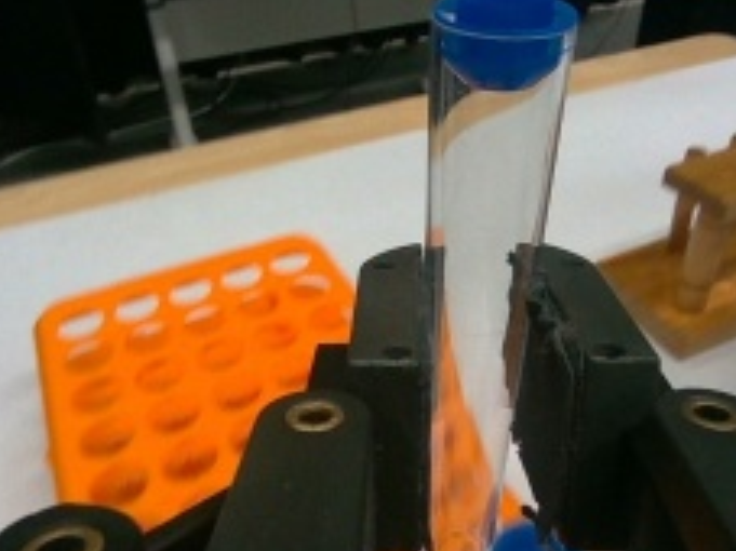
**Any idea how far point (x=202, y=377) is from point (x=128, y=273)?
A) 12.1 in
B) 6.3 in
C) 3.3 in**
B

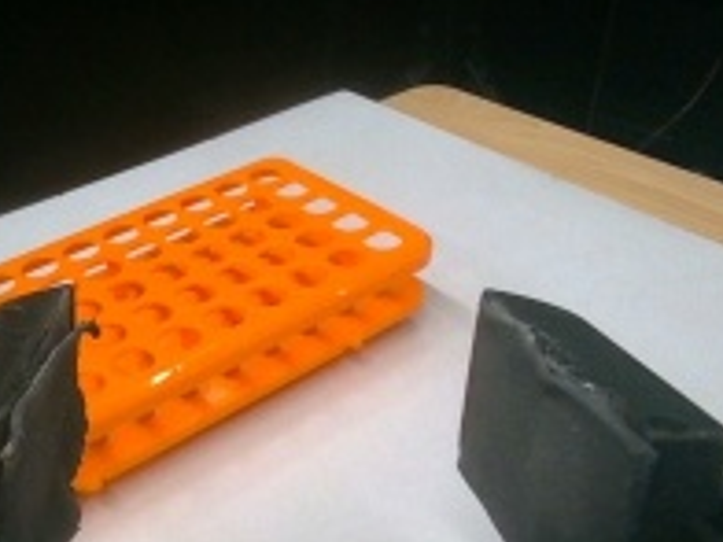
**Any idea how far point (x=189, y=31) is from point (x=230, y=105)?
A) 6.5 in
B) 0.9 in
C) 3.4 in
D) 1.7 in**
A

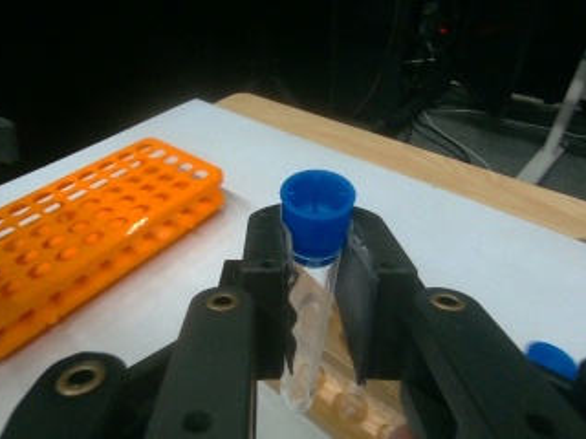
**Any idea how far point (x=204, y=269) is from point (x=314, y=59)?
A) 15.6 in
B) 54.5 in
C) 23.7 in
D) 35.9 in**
B

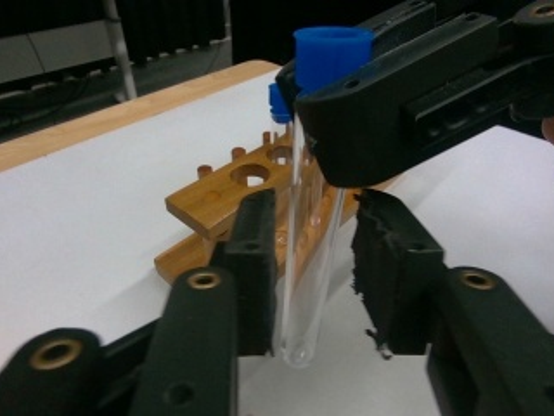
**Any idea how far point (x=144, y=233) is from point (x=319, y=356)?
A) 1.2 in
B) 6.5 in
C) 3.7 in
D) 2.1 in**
B

